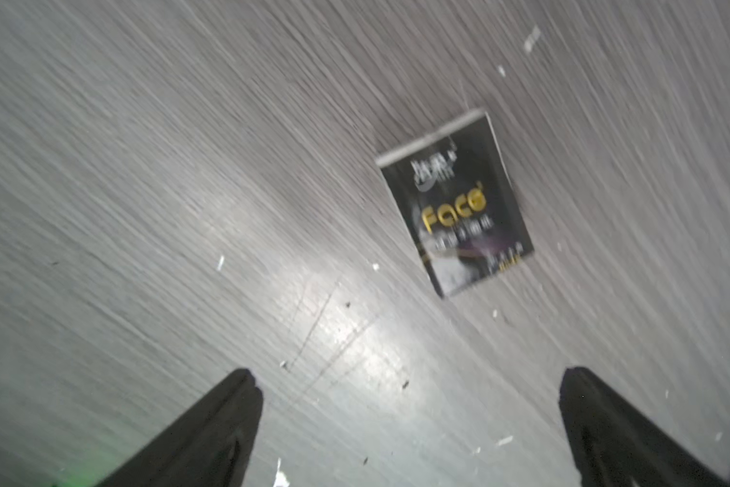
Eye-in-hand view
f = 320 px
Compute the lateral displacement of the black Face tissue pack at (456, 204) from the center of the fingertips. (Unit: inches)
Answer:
Just about 0.8 in right.
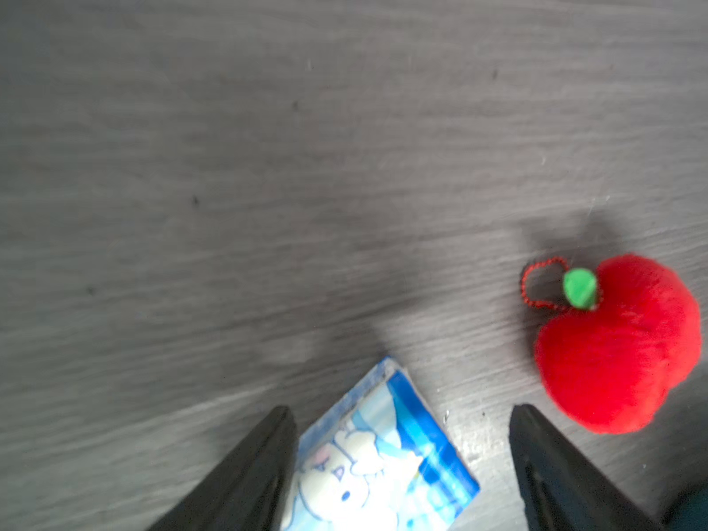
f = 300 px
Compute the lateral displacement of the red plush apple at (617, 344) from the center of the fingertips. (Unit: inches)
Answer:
Just about 3.4 in right.
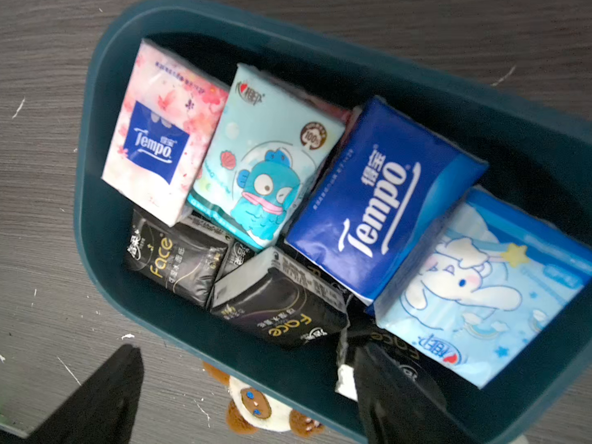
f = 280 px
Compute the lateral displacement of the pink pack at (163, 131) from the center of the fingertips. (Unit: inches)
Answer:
Just about 1.8 in left.
